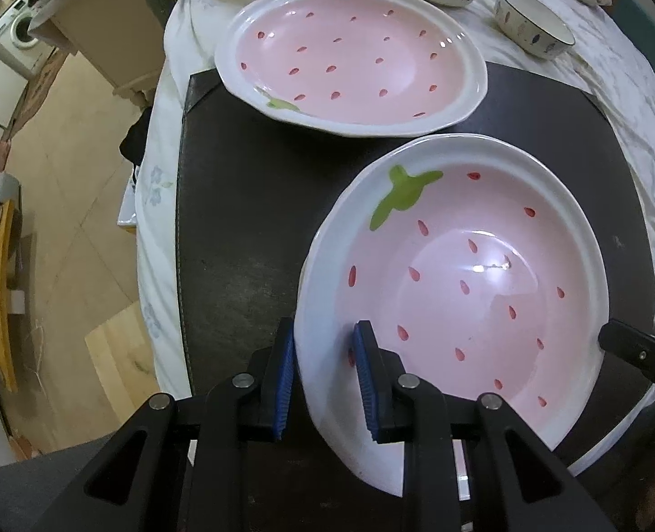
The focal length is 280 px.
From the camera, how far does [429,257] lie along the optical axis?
13.9 centimetres

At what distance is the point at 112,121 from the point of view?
67.4 centimetres

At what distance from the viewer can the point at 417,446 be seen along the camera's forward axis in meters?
0.053

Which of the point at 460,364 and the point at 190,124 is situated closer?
the point at 460,364

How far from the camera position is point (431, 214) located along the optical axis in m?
0.137

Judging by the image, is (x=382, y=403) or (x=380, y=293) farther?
(x=380, y=293)

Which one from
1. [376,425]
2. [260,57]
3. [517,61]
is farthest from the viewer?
[517,61]

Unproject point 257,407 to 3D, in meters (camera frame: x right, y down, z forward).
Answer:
(-0.020, 0.040, 0.071)

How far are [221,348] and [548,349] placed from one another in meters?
0.201

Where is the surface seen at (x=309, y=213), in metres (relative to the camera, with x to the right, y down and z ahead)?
(-0.010, -0.030, 0.156)

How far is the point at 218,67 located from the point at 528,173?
0.200 m

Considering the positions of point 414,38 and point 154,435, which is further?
point 414,38

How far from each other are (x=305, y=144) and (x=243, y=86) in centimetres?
5.5

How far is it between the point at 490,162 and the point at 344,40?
0.498 ft

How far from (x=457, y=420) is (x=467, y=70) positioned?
0.690 ft

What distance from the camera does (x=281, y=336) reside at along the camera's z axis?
0.336 feet

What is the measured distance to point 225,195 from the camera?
15.7 cm

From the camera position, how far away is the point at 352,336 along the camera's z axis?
4.75 inches

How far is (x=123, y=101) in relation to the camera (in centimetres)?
68.1

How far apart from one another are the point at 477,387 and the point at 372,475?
0.248 feet

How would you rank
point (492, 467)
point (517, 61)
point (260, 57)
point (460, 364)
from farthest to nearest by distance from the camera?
point (517, 61) → point (260, 57) → point (460, 364) → point (492, 467)

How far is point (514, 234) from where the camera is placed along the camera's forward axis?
139 millimetres

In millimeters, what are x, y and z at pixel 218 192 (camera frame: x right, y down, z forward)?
(-67, -45, 157)
